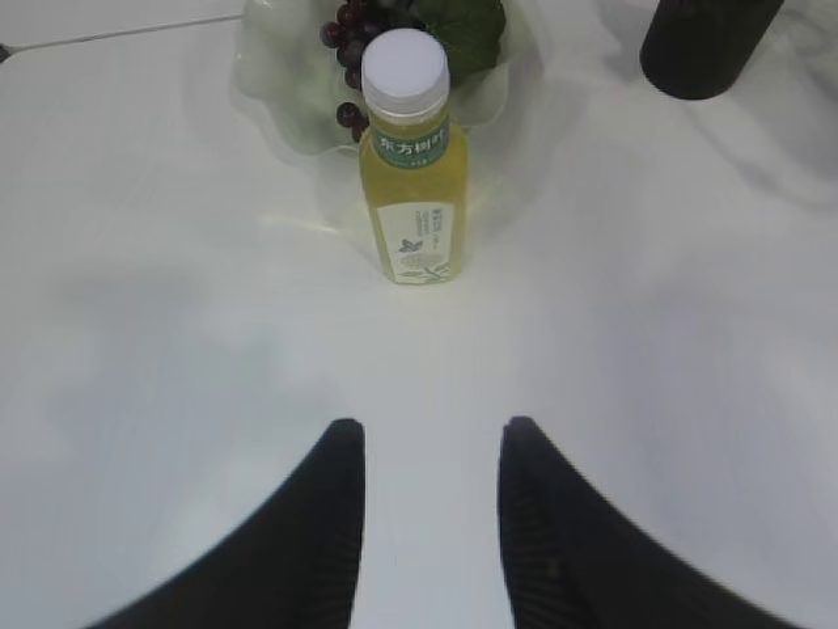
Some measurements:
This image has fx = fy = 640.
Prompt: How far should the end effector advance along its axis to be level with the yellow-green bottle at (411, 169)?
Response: 237 millimeters

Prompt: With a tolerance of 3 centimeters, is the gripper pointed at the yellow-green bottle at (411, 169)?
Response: yes

